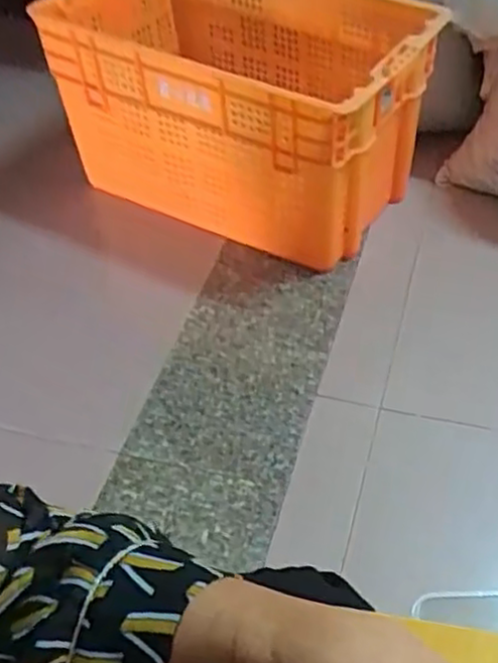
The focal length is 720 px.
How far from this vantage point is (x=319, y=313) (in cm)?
124.4

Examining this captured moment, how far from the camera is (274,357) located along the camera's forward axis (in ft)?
3.880

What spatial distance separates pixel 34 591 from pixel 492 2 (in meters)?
1.342

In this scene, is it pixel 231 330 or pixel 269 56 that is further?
pixel 269 56

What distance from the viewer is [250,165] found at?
123.1 cm

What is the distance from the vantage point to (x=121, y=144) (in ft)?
4.489

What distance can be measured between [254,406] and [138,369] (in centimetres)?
45.2

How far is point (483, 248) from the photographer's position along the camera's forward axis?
1.464 meters

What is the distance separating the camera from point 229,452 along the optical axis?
3.434 feet

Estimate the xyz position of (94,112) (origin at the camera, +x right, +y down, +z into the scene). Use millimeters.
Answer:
(-251, -358, 1355)

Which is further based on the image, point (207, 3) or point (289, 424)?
point (207, 3)

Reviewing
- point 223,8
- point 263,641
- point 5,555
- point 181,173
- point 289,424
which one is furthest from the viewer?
point 223,8

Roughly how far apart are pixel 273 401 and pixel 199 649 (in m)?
0.830

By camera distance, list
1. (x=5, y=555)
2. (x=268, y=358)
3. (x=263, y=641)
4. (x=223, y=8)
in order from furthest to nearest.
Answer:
1. (x=223, y=8)
2. (x=268, y=358)
3. (x=5, y=555)
4. (x=263, y=641)

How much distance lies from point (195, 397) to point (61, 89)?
61.1cm

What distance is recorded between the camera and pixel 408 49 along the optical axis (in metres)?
1.136

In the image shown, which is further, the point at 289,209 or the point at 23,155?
the point at 23,155

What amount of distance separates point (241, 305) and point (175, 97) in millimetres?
334

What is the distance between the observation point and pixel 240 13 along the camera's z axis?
4.940ft

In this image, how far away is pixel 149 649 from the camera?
28.6cm

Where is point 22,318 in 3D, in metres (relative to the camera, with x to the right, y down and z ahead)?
(-0.448, -0.012, 1.559)

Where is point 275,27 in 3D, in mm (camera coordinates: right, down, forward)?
(62, -555, 1473)

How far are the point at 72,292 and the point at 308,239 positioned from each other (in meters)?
0.524
